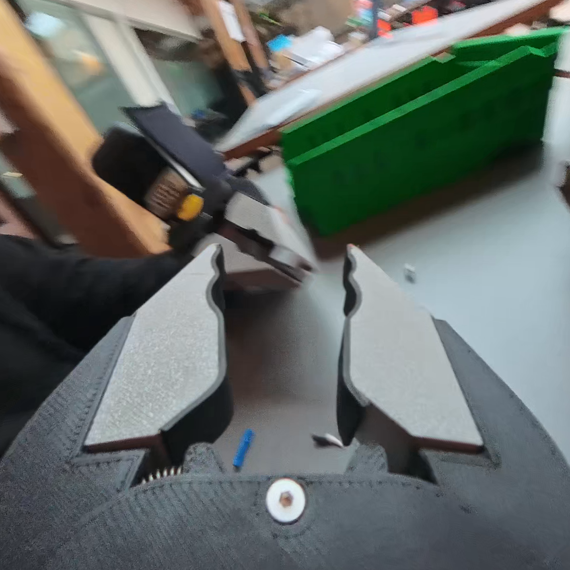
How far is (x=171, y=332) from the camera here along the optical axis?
8.7 centimetres

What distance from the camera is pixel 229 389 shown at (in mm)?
77

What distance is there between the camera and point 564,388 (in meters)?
0.168

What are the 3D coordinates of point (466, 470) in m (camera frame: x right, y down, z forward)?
(0.032, 0.033, 0.059)

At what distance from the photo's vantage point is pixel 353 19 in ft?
15.658

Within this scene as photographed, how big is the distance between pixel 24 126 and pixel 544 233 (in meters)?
1.055

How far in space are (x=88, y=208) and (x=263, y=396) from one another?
0.902m

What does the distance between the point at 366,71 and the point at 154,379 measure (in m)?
0.988

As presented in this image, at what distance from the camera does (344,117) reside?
19.48 inches

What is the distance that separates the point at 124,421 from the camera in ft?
0.215

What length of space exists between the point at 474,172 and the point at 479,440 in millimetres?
387

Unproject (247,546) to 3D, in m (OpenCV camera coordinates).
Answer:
(-0.005, 0.036, 0.046)

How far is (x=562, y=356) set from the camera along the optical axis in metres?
0.180

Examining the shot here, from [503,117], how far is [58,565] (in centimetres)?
43.7

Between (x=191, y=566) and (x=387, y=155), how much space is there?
1.201ft

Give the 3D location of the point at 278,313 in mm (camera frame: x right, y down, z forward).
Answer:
(-7, 27, 323)

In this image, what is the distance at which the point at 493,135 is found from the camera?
1.117ft

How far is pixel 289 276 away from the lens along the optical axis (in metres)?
0.209
